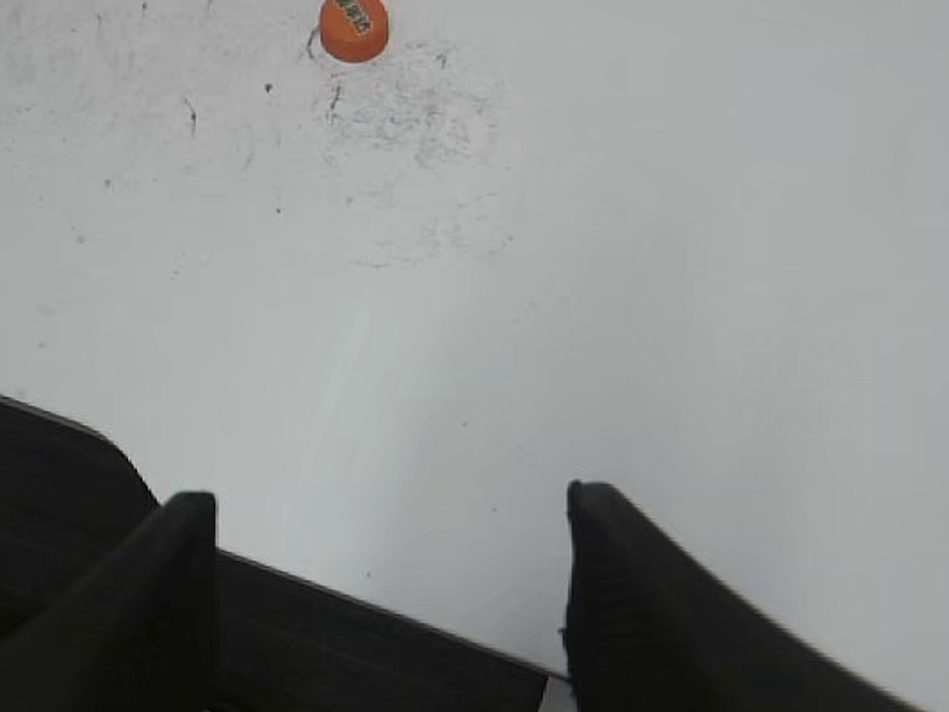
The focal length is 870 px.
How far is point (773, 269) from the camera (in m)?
0.344
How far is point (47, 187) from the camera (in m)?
0.349
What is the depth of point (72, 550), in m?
1.022
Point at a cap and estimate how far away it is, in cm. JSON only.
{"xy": [355, 22], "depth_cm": 36.7}
